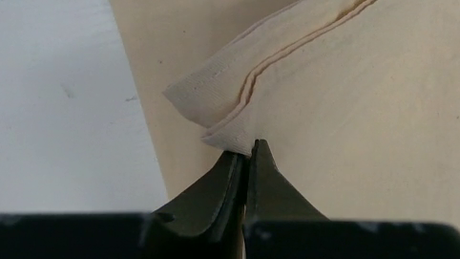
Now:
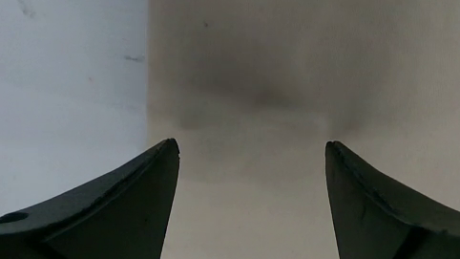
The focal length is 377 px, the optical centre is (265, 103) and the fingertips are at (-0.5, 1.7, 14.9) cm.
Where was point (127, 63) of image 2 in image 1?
[128, 103]
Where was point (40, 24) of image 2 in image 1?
[78, 99]
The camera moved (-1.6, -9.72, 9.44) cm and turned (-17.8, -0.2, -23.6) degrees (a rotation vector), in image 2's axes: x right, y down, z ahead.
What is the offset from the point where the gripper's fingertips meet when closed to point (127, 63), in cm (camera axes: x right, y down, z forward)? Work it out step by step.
Same point in image 1: (128, 103)
Lens distortion: small
Without the rotation = (128, 103) rotated by (17.8, 0.2, 23.6) degrees = (157, -75)
Parallax in y = -75 - 63 = -138 px
Pixels from centre = -75 - 103 = -178 px
Depth = (focal length * move down - pixels from centre * move ahead) / parallax = (377 * (-9.72) - (-178) * 9.44) / (-138) = (-3664.44 - (-1680.32)) / (-138) = -1984.12 / (-138) = 14.4 cm
Right of the camera = (x - centre x) * depth / focal length = (127 - 265) * 14.4 / 377 = -5.3 cm
Down from the camera = (y - centre y) * depth / focal length = (63 - 103) * 14.4 / 377 = -1.5 cm
Offset = (right, down, depth) - fingertips = (-5.3, -1.5, 14.4) - (-0.5, 1.7, 14.9) = (-4.8, -3.2, -0.5) cm
Would closing now pinch that exact spot? no
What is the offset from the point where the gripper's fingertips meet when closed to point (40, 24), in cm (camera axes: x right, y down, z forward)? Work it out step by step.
Same point in image 1: (78, 99)
Lens distortion: small
Without the rotation = (78, 99) rotated by (17.8, 0.2, 23.6) degrees = (107, -102)
Parallax in y = -102 - 24 = -126 px
Pixels from centre = -102 - 103 = -205 px
Depth = (focal length * move down - pixels from centre * move ahead) / parallax = (377 * (-9.72) - (-205) * 9.44) / (-126) = (-3664.44 - (-1935.2)) / (-126) = -1729.24 / (-126) = 13.7 cm
Right of the camera = (x - centre x) * depth / focal length = (40 - 265) * 13.7 / 377 = -8.2 cm
Down from the camera = (y - centre y) * depth / focal length = (24 - 103) * 13.7 / 377 = -2.9 cm
Offset = (right, down, depth) - fingertips = (-8.2, -2.9, 13.7) - (-0.5, 1.7, 14.9) = (-7.7, -4.6, -1.2) cm
Would closing now pinch that exact spot? no
